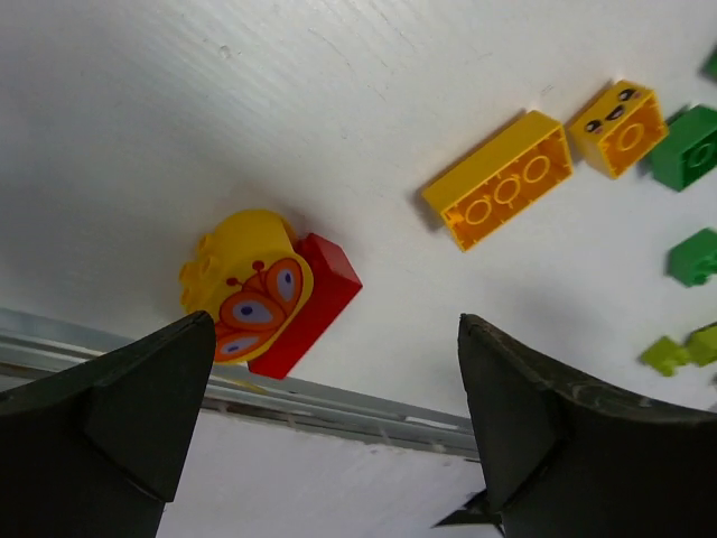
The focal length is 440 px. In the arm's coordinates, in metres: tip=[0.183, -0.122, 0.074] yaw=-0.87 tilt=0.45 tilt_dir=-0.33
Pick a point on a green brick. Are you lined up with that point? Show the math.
Green brick: at (686, 156)
Going straight down, the gripper lands at: (304, 266)
Error right in the image: about 0.216 m
Error up in the image: about 0.010 m
Image right, in the arm's axes = (cos(yaw), sin(yaw)) = (cos(-0.87), sin(-0.87)) = (0.645, -0.764)
Image up, in the arm's axes = (-sin(yaw), cos(yaw)) = (0.764, 0.645)
Move = error right * image right + error up * image up = 0.216 * (0.645, -0.764) + 0.010 * (0.764, 0.645) = (0.147, -0.159) m
Goal = tip + move = (0.183, -0.122) + (0.147, -0.159) = (0.330, -0.281) m
Distance to move = sqrt(0.147^2 + (-0.159)^2) = 0.217 m
Lined up (within 0.02 m)? 0.217 >= 0.02, so no
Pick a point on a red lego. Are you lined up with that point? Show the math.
Red lego: at (337, 283)
Going straight down, the gripper lands at: (304, 266)
Error right in the image: about 0.014 m
Error up in the image: about -0.012 m
Image right, in the arm's axes = (cos(yaw), sin(yaw)) = (cos(-0.87), sin(-0.87)) = (0.645, -0.764)
Image up, in the arm's axes = (-sin(yaw), cos(yaw)) = (0.764, 0.645)
Move = error right * image right + error up * image up = 0.014 * (0.645, -0.764) + (-0.012) * (0.764, 0.645) = (0.000, -0.018) m
Goal = tip + move = (0.183, -0.122) + (0.000, -0.018) = (0.183, -0.140) m
Distance to move = sqrt(0.000^2 + (-0.018)^2) = 0.018 m
Lined up (within 0.02 m)? 0.018 < 0.02, so yes
